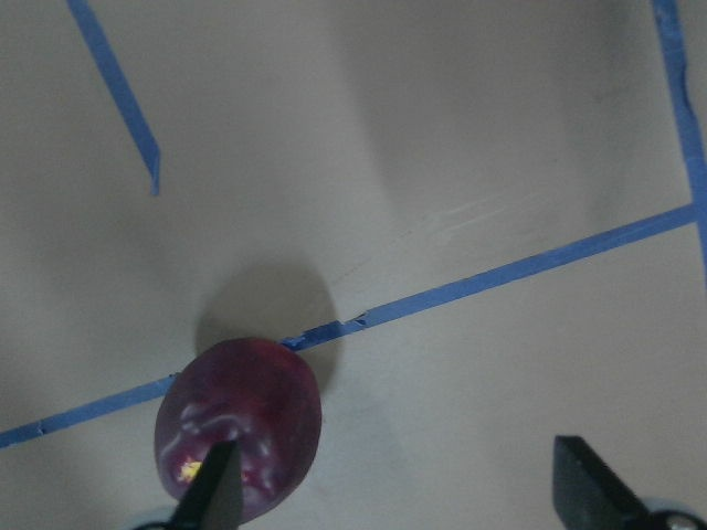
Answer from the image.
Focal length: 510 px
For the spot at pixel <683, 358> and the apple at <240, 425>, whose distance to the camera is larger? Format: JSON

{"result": "spot at pixel <683, 358>"}

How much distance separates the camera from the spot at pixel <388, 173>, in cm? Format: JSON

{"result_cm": 24.6}

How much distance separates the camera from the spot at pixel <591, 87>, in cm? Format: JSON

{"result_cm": 23.1}

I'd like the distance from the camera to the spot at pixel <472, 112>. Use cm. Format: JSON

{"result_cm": 23.6}

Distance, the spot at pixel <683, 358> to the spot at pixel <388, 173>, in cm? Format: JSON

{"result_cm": 18.7}

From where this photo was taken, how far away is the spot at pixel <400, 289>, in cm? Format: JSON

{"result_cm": 26.5}

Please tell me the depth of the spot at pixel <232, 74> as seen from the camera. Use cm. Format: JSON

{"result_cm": 23.4}

